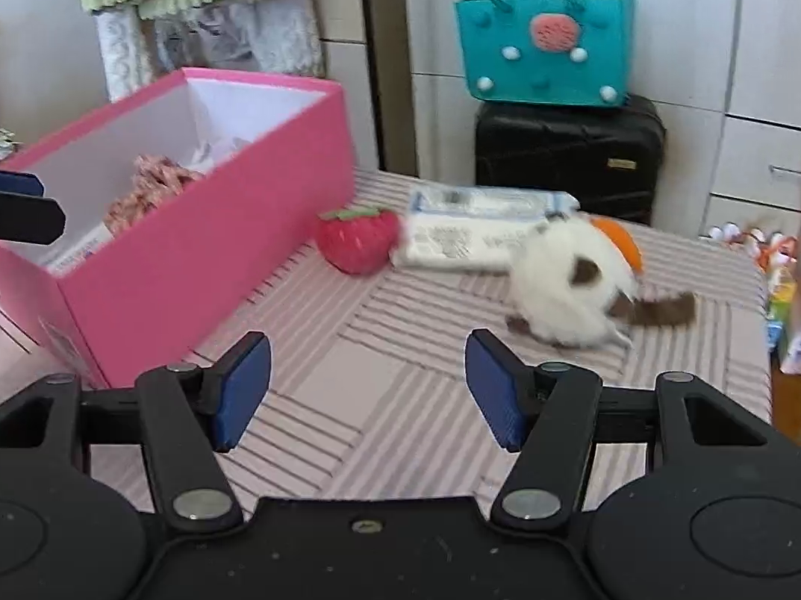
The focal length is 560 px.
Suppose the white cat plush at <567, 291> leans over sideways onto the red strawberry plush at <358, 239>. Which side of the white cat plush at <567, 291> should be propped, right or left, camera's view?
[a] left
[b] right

a

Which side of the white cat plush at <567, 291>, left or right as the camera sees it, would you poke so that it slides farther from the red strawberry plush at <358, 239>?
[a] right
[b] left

b

